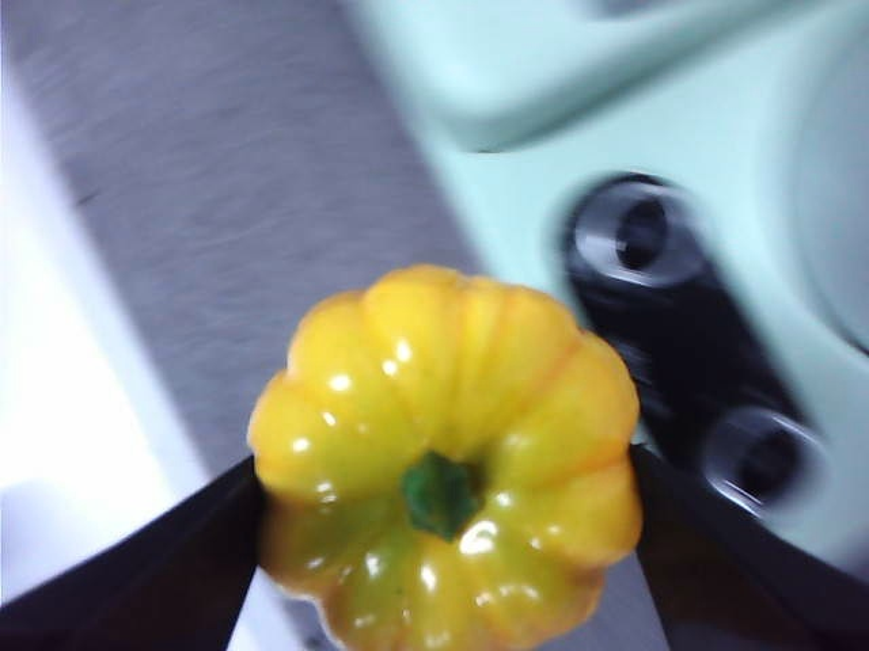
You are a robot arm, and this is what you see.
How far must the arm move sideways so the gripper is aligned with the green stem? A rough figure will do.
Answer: 2 mm left.
